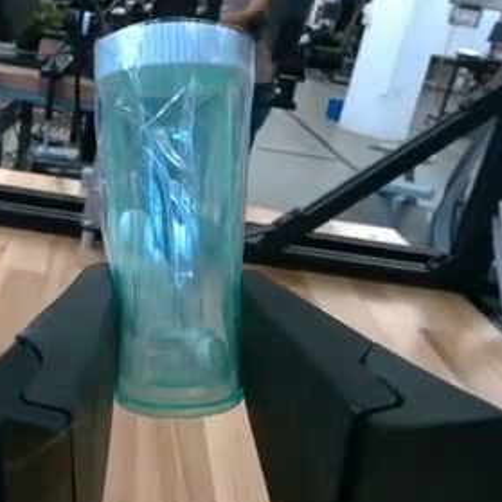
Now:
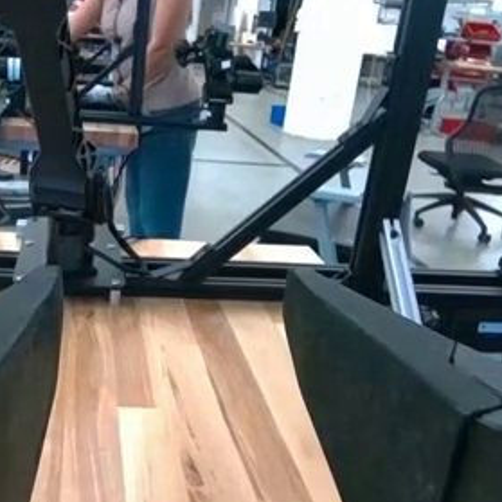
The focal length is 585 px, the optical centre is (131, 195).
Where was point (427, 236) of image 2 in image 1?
hidden
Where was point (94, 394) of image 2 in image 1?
hidden
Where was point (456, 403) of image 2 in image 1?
on the gripper
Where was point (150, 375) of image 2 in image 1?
hidden
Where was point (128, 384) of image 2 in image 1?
hidden
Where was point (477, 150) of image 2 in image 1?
out of view
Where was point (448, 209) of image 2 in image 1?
out of view
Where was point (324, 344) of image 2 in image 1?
on the gripper
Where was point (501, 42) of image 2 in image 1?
out of view
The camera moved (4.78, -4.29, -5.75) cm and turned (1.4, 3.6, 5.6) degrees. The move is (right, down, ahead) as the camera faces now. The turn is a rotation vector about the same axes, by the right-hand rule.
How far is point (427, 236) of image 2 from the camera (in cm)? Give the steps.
Same point in image 1: hidden, so can't triangulate
Depth by eye ≈ 351.2 cm
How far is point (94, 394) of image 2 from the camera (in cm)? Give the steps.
Same point in image 1: hidden, so can't triangulate
Depth by eye ≈ 50.2 cm
